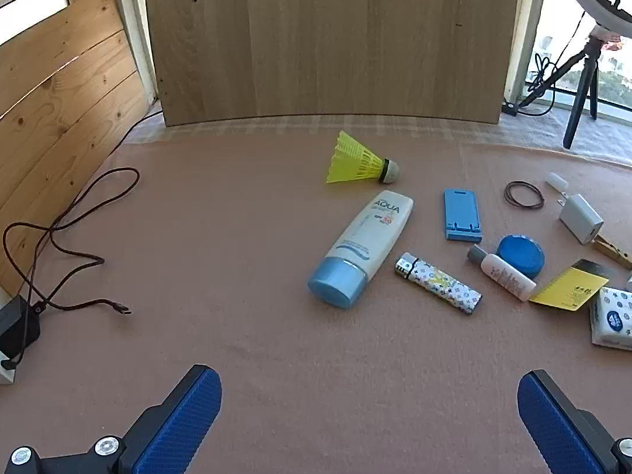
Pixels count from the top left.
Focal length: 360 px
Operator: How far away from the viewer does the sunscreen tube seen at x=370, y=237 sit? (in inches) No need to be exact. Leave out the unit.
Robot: 13
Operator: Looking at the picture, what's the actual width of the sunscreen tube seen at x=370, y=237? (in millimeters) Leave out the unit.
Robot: 44
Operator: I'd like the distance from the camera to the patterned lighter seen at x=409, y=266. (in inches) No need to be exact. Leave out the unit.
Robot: 13
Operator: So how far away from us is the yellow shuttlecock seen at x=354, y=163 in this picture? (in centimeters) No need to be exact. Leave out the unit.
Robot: 38
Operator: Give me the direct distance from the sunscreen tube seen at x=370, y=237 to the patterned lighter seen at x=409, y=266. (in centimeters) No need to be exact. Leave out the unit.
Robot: 4
